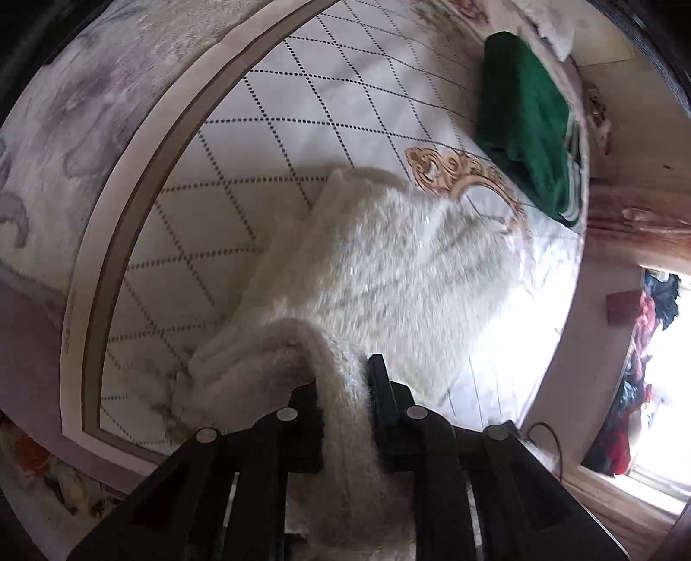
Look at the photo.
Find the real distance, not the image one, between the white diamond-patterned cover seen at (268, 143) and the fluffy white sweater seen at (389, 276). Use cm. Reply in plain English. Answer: Just about 16.8 centimeters.
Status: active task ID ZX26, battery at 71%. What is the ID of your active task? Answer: My active task ID is ZX26.
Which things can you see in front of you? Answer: I can see a fluffy white cloth, a folded green cloth, a patterned cover, a bright window and my black gripper.
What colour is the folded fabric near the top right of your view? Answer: It is dark green.
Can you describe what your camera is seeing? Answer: My black gripper is over a fluffy white cloth lying on a diamond-patterned cover, with a folded green cloth nearby and a bright window off to the right.
